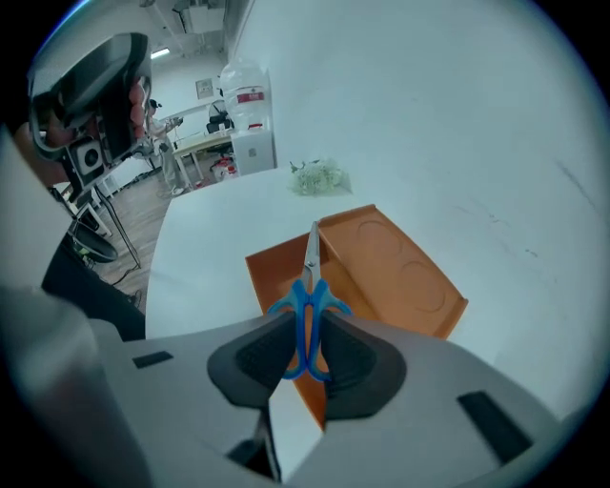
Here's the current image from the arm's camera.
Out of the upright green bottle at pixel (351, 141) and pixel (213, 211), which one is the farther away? Not visible.
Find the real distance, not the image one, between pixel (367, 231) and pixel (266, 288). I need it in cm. 19.4 centimeters.
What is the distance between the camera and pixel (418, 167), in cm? 23.7 centimeters.
